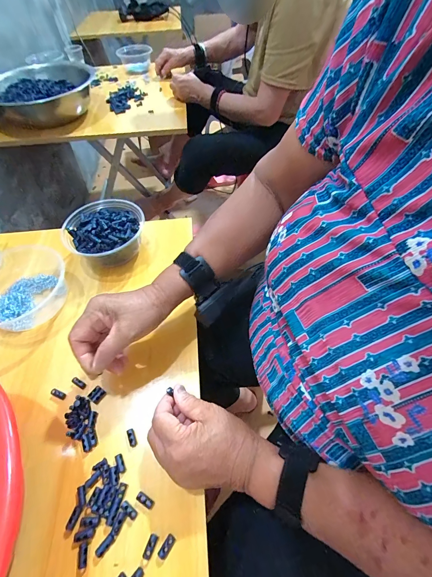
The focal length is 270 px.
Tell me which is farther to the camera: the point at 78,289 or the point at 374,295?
the point at 78,289

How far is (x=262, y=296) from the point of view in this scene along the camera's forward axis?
35.3 centimetres

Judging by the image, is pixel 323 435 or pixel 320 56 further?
pixel 320 56

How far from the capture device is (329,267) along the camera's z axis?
0.675 ft

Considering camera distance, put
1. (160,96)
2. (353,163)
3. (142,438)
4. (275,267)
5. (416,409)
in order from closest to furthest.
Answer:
1. (416,409)
2. (353,163)
3. (275,267)
4. (142,438)
5. (160,96)

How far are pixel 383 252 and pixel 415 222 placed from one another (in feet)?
0.079

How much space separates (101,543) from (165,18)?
2.076 meters

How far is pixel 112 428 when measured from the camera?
0.328m

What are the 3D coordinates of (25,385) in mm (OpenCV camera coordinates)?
(-262, 133, 368)

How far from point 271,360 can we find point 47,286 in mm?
386

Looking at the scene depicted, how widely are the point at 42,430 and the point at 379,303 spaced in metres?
0.399

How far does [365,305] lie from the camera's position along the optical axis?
192 mm

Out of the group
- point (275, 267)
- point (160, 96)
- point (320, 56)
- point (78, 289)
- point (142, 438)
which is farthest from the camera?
point (160, 96)

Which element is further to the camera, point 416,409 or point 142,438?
point 142,438

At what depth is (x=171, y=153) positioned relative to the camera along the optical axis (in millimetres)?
1269

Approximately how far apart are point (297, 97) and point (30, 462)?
1.002 meters

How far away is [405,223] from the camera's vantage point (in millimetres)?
170

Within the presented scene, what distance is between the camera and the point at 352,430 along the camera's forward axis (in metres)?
0.204

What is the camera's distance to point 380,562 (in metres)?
0.196

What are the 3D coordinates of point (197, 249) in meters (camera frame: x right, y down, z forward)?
(-0.024, -0.050, 0.345)

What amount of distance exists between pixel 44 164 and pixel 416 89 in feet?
3.932

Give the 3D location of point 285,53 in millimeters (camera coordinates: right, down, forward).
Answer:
(178, -598, 681)

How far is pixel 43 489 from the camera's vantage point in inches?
11.79
